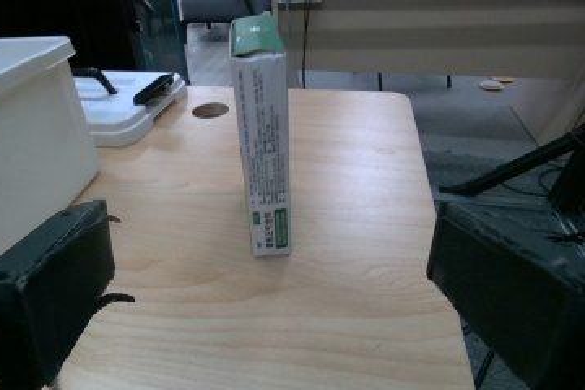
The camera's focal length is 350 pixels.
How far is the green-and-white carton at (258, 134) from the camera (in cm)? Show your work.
Real size ~ 2.7 cm
Endpoints: (240, 136), (288, 132)
Size in pixels = sqrt((288 - 240)**2 + (136 - 132)**2) = 48 px
Depth = focal length * real size / size in pixels = 350 * 2.7 / 48 = 19.7 cm
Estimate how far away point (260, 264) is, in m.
0.249
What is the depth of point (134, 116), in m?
0.408
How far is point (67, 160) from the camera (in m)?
0.303
